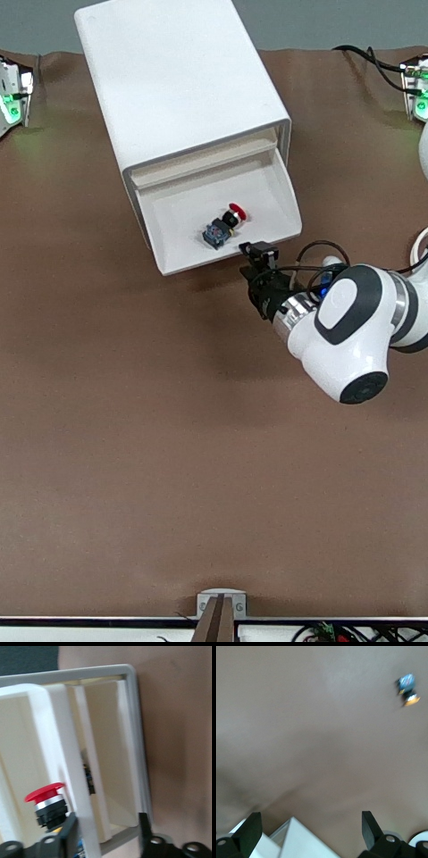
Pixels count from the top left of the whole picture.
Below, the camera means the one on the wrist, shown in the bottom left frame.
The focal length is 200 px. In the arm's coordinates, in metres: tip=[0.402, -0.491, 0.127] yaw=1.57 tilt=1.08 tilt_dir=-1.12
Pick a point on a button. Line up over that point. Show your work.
Button: at (49, 803)
Where the gripper would land: (108, 830)
Error right in the image ≈ -0.034 m
Error up in the image ≈ 0.020 m
Image right, in the arm's axes = (cos(yaw), sin(yaw)) = (cos(1.57), sin(1.57)) = (0.001, 1.000)
Image up, in the arm's axes = (-sin(yaw), cos(yaw)) = (-1.000, 0.001)
Move = error right × image right + error up × image up = -0.034 × (0.001, 1.000) + 0.020 × (-1.000, 0.001) = (-0.020, -0.034) m
New position = tip + move = (0.402, -0.491) + (-0.020, -0.034) = (0.382, -0.525) m
Distance to move = √((-0.020)² + (-0.034)²) = 0.039 m
Lined up to begin with (within 0.02 m)? 0.039 ≥ 0.02, so no
